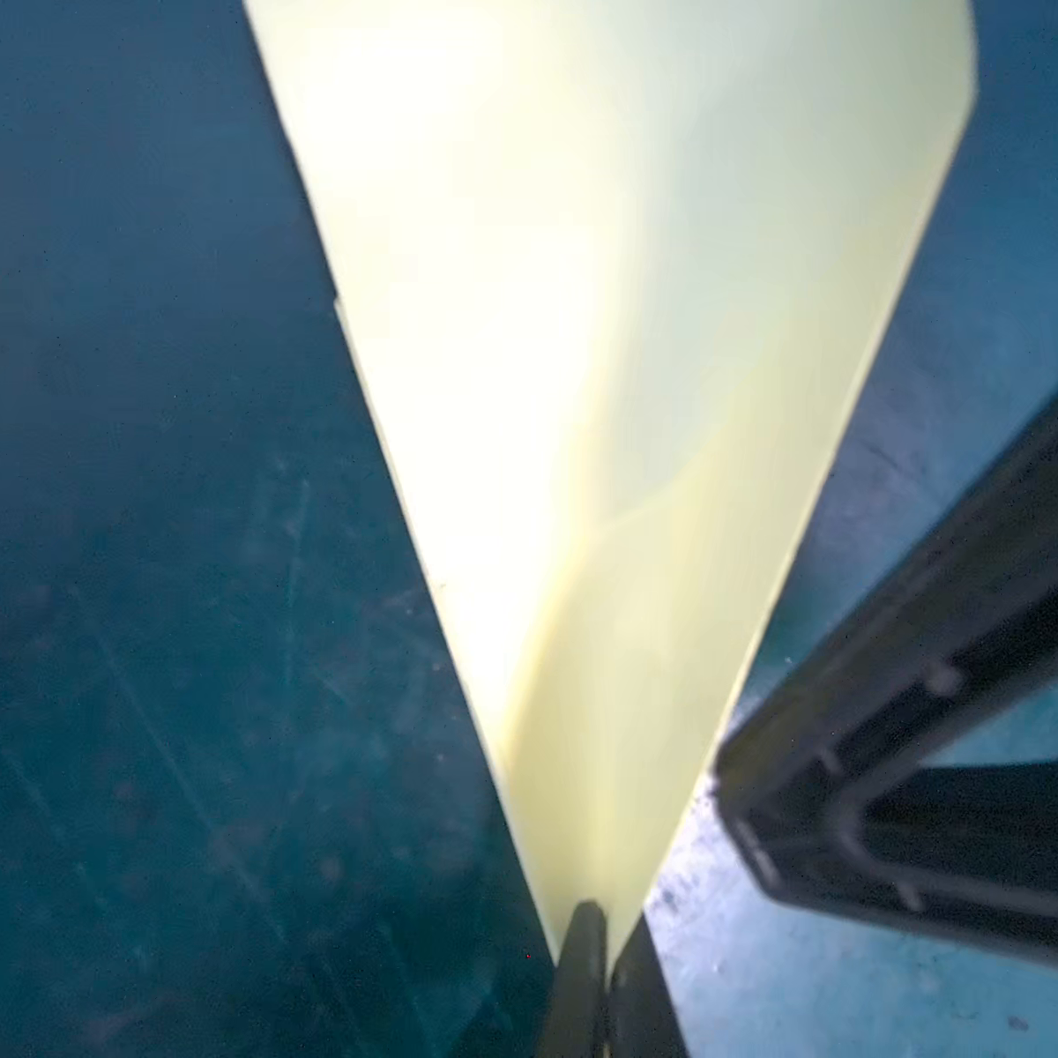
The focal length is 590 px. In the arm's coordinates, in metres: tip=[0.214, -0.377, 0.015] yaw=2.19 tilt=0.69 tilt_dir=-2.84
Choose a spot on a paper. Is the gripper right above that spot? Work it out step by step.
Paper: at (621, 367)
Spot straight below the gripper: (596, 879)
Offset right in the picture ~ 0.004 m
Offset up in the picture ~ 0.085 m
Picture right, in the arm's axes = (cos(yaw), sin(yaw)) = (cos(2.19), sin(2.19)) = (-0.580, 0.814)
Picture up, in the arm's axes = (-sin(yaw), cos(yaw)) = (-0.814, -0.580)
Move = offset right * picture right + offset up * picture up = 0.004 * (-0.580, 0.814) + 0.085 * (-0.814, -0.580) = (-0.072, -0.046) m
New position = tip + move = (0.214, -0.377) + (-0.072, -0.046) = (0.142, -0.423) m
Distance to move = sqrt((-0.072)**2 + (-0.046)**2) = 0.085 m
Lined up (within 0.02 m)? 0.085 >= 0.02, so no
